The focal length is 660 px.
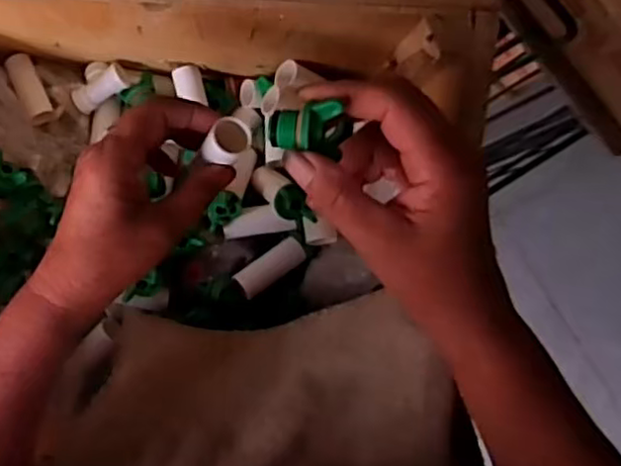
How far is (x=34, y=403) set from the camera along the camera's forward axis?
1.070 feet

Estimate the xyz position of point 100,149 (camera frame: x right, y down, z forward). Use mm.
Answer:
(-110, -43, 327)

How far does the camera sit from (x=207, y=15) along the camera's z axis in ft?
1.279

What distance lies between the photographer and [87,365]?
0.476 meters

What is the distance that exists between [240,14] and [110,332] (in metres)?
0.248

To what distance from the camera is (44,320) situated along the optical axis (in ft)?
1.050

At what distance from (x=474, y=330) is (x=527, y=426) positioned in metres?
0.053

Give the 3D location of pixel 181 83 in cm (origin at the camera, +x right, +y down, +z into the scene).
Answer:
(-10.8, -12.2, 52.7)

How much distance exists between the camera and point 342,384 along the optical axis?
39.2cm

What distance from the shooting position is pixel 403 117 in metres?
0.316

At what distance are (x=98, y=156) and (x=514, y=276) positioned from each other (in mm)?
1359

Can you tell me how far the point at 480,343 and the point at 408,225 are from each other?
0.067 meters

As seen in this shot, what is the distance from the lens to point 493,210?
154.7cm

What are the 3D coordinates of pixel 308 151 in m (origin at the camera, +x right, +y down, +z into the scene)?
(-0.004, -0.039, 0.321)

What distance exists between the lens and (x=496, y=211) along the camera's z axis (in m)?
1.543

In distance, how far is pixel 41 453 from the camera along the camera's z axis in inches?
14.50
